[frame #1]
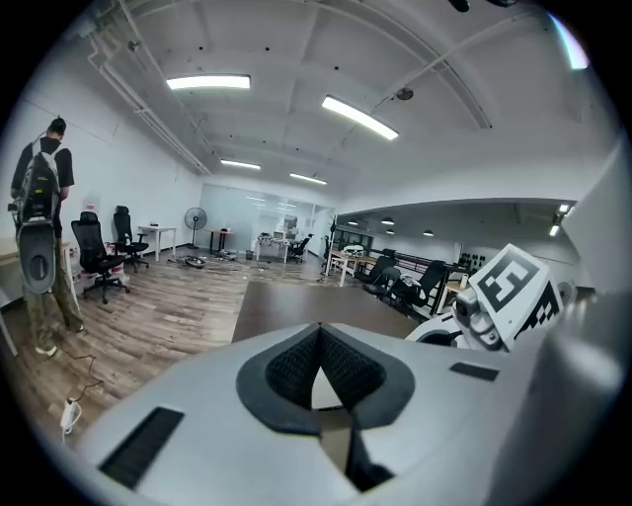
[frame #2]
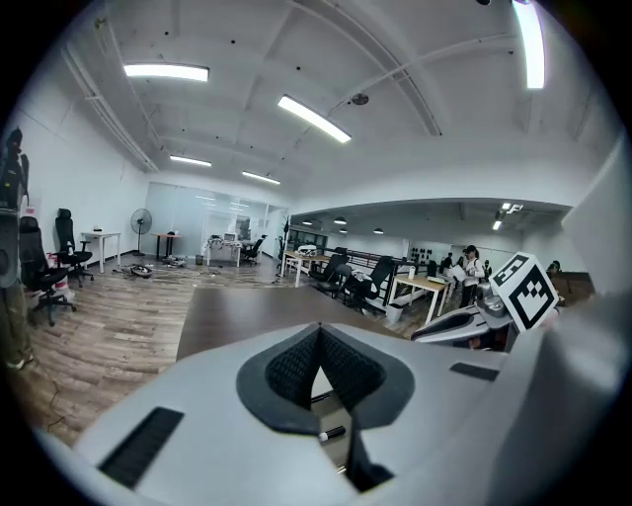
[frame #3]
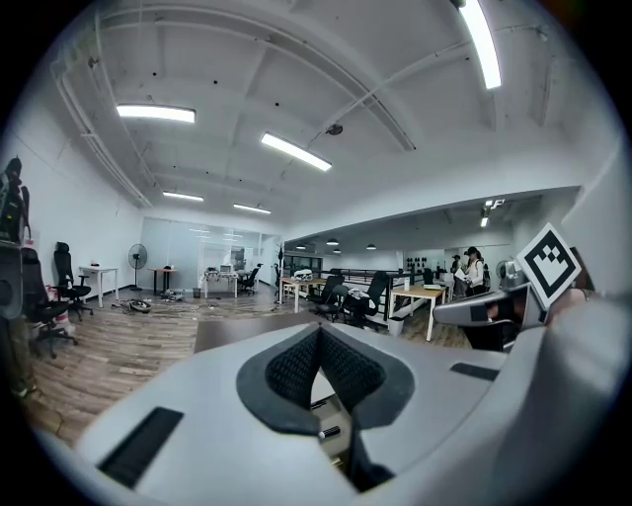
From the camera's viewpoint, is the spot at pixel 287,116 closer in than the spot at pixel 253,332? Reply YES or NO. NO.
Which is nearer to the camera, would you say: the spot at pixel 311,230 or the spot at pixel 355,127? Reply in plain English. Depth-wise, of the spot at pixel 311,230 and the spot at pixel 355,127, the nearer is the spot at pixel 355,127.
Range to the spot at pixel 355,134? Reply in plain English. From the look of it, the spot at pixel 355,134 is 7.3 ft from the camera.
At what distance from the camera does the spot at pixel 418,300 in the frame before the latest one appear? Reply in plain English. The spot at pixel 418,300 in the frame before the latest one appears at a camera distance of 11.0 ft.
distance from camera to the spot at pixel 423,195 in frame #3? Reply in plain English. The range from the camera to the spot at pixel 423,195 in frame #3 is 6.8 ft.
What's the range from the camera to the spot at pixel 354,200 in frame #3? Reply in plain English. The camera is separated from the spot at pixel 354,200 in frame #3 by 10.6 ft.
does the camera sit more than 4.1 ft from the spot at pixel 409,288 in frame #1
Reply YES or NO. YES.
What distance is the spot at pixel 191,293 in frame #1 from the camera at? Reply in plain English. Relative to the camera, the spot at pixel 191,293 in frame #1 sits at a depth of 5.5 ft.
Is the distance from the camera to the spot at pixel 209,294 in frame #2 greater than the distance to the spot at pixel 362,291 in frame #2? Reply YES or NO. NO.
